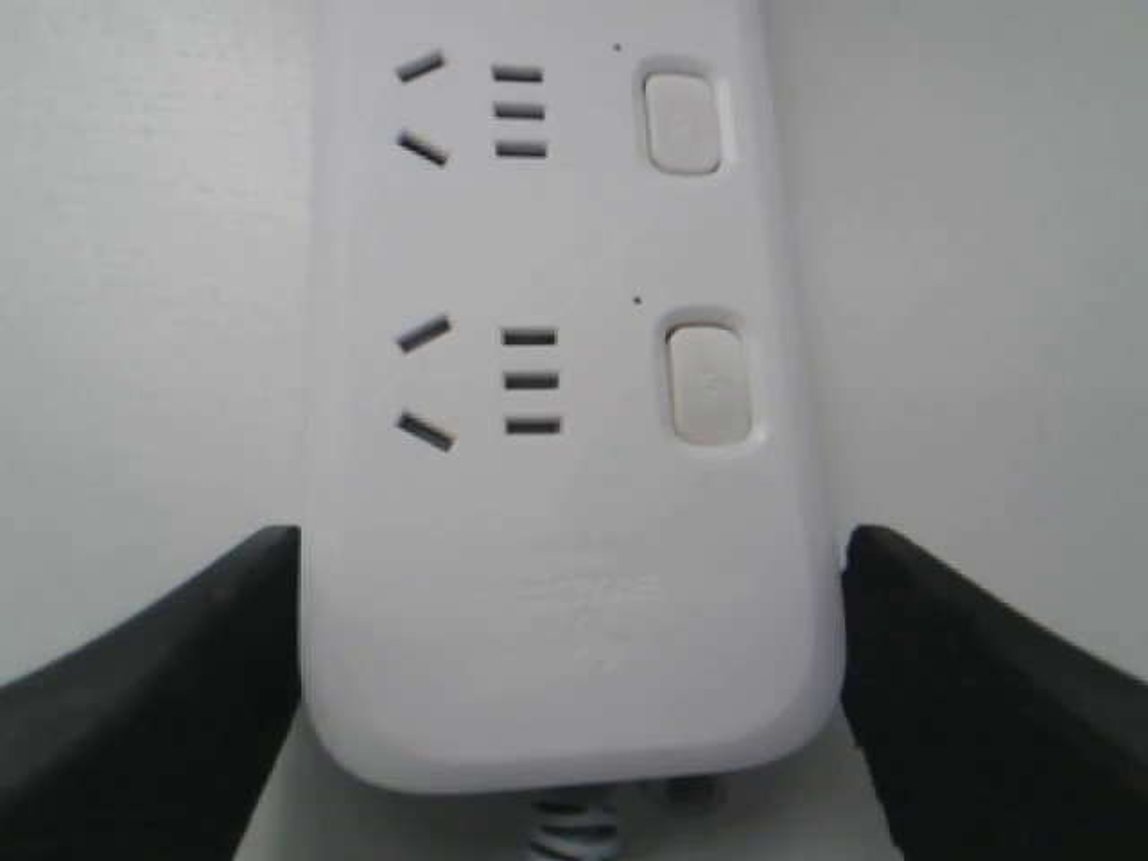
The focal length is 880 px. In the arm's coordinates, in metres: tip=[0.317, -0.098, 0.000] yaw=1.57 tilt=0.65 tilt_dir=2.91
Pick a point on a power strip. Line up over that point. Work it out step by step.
Power strip: pixel (571, 556)
Spot straight below the gripper: (582, 626)
Offset right in the picture ≈ -0.003 m
Offset up in the picture ≈ 0.008 m
Picture right, in the arm's axes = (cos(yaw), sin(yaw)) = (cos(1.57), sin(1.57)) = (0.001, 1.000)
Picture up, in the arm's axes = (-sin(yaw), cos(yaw)) = (-1.000, 0.001)
Move = offset right × picture right + offset up × picture up = -0.003 × (0.001, 1.000) + 0.008 × (-1.000, 0.001) = (-0.008, -0.003) m
Target = tip + move = (0.317, -0.098) + (-0.008, -0.003) = (0.309, -0.101) m
Distance to move = √((-0.008)² + (-0.003)²) = 0.009 m
Lined up already (within 0.02 m)? 0.009 < 0.02, so yes
